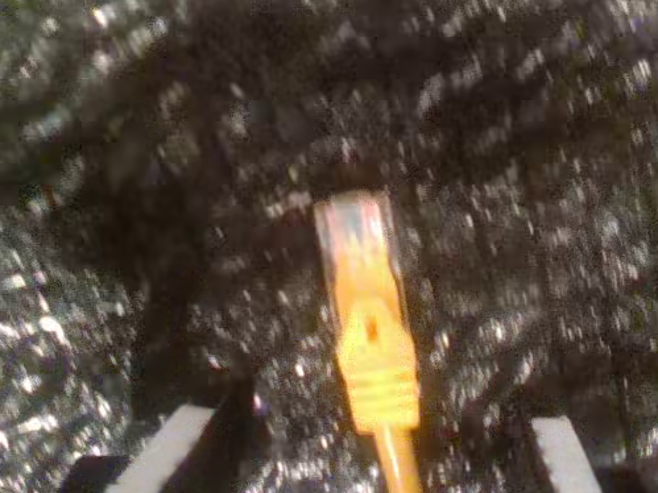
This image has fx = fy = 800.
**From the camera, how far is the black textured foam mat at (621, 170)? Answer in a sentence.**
Looking through the camera, the black textured foam mat at (621, 170) is about 12 cm away.

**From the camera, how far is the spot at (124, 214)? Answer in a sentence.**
Looking through the camera, the spot at (124, 214) is about 13 cm away.

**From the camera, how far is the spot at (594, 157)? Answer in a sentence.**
Looking through the camera, the spot at (594, 157) is about 12 cm away.

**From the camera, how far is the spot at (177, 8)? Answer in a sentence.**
Looking through the camera, the spot at (177, 8) is about 11 cm away.

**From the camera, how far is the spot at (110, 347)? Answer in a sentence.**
Looking through the camera, the spot at (110, 347) is about 13 cm away.

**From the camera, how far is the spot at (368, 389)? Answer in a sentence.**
Looking through the camera, the spot at (368, 389) is about 13 cm away.

